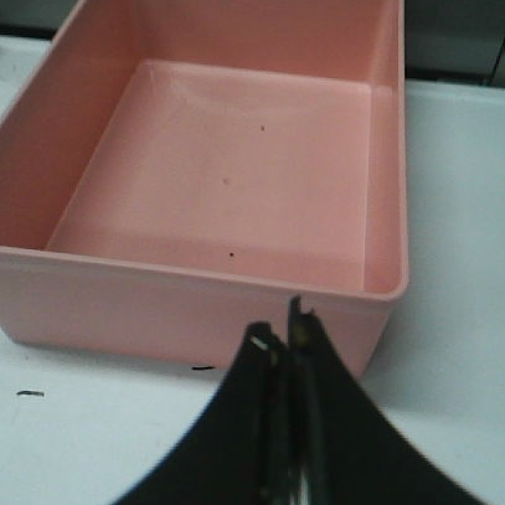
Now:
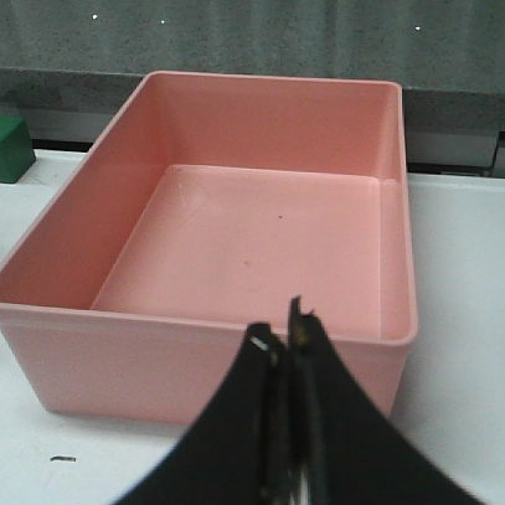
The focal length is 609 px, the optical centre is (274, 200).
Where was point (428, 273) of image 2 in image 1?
[418, 196]
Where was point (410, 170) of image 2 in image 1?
[406, 77]
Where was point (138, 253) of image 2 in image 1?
[107, 165]
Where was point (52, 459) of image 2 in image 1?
[19, 394]
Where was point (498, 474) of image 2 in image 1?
[476, 415]
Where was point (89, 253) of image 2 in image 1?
[52, 170]
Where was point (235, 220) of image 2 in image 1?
[213, 129]
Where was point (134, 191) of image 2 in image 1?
[101, 94]
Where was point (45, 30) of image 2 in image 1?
out of view
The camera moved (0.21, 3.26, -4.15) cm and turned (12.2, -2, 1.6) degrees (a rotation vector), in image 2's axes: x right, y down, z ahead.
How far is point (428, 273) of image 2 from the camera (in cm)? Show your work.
Same point in image 1: (418, 196)
Lens distortion: small
Corrected for the turn = (418, 196) rotated by (-12.2, 2, -1.6) degrees = (446, 324)
Parallax in y = 324 - 273 = 51 px
Pixels from centre = 324 - 200 = 124 px
Depth = (focal length · move down - pixels from centre · move ahead) / parallax = (609 · 3.26 - 124 · (-4.15)) / 51 = (1985.34 - (-514.6)) / 51 = 2499.94 / 51 = 49.0 cm
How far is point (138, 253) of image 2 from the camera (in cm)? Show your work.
Same point in image 1: (107, 165)
Lens distortion: small
Corrected for the turn = (107, 165) rotated by (-12.2, 2, -1.6) degrees = (129, 300)
Parallax in y = 300 - 253 = 47 px
Pixels from centre = 300 - 200 = 100 px
Depth = (focal length · move down - pixels from centre · move ahead) / parallax = (609 · 3.26 - 100 · (-4.15)) / 47 = (1985.34 - (-415)) / 47 = 2400.34 / 47 = 51.1 cm
